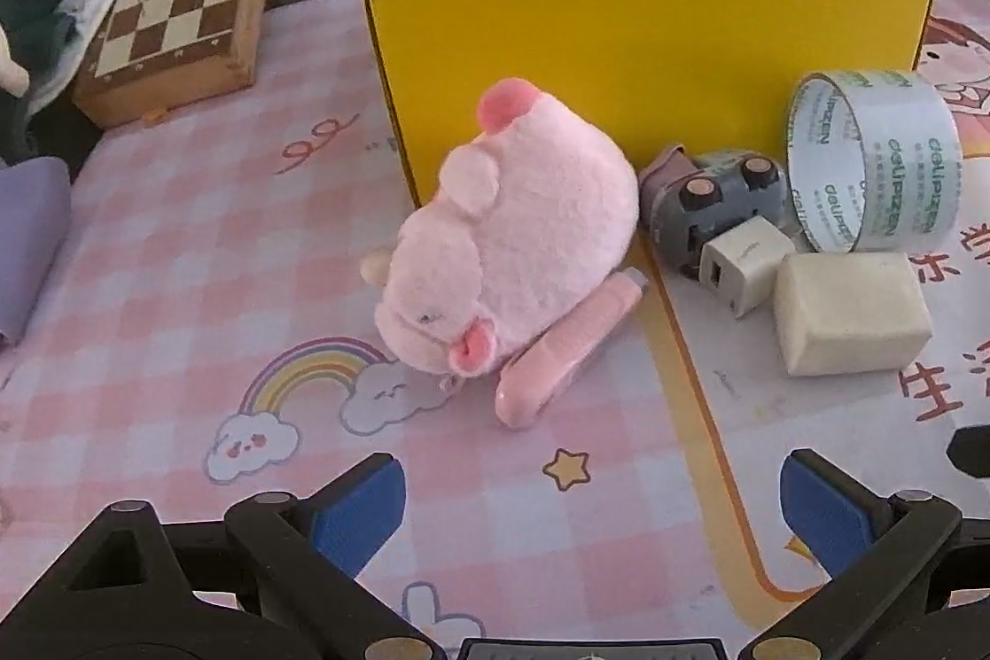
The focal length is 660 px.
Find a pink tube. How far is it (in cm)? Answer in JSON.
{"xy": [572, 350], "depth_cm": 22.7}
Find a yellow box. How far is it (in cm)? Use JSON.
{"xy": [656, 44], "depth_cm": 24.9}
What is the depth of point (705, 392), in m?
0.24
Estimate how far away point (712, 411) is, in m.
0.23
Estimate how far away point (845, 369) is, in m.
0.23
